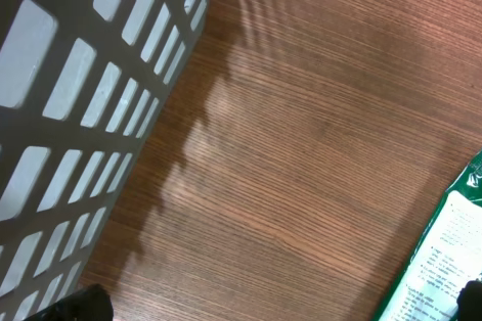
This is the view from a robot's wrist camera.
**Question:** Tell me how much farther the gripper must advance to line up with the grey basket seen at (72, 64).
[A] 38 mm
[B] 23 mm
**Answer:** [A]

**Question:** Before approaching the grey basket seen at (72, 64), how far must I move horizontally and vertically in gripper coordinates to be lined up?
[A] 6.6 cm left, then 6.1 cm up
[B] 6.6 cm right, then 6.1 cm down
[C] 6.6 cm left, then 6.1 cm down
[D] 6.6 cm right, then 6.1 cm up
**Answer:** [A]

